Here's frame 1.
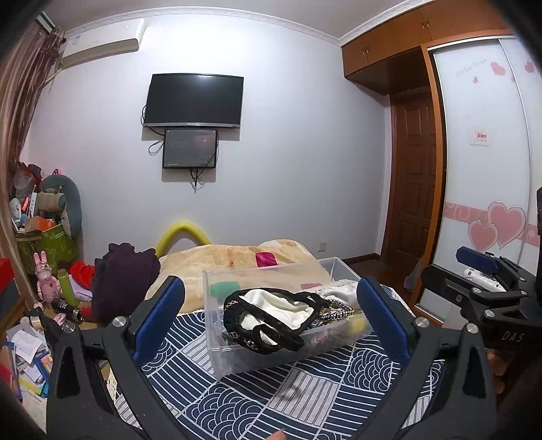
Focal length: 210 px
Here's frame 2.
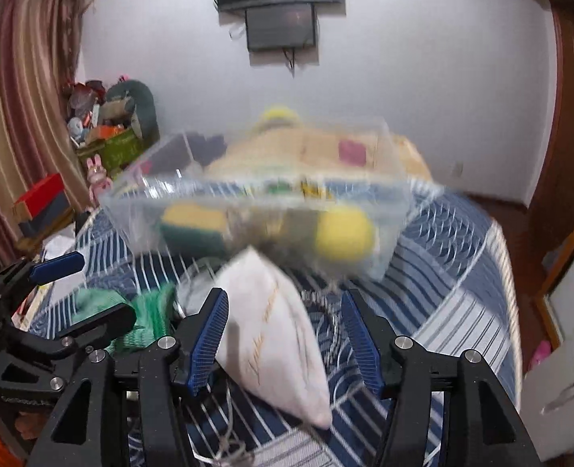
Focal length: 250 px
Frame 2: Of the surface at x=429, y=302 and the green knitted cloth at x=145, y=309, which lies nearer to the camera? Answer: The green knitted cloth at x=145, y=309
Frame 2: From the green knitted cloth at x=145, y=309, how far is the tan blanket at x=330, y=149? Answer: Approximately 244 mm
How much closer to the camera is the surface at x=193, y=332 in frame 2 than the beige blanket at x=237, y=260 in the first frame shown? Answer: 731 mm
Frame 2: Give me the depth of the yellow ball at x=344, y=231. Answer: Approximately 149 mm
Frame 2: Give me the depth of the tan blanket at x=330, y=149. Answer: Approximately 272 mm
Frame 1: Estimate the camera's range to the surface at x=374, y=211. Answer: Approximately 2203 mm
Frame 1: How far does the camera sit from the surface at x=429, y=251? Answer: Approximately 1095 mm
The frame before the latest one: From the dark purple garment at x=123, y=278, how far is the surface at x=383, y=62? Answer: Approximately 2288 mm
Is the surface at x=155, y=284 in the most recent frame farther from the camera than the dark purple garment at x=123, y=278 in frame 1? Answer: No
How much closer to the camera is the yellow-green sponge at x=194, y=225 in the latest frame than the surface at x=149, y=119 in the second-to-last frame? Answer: 1009 mm
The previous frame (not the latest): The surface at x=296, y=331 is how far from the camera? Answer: Approximately 210 mm
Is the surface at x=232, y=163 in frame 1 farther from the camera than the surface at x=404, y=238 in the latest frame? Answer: Yes
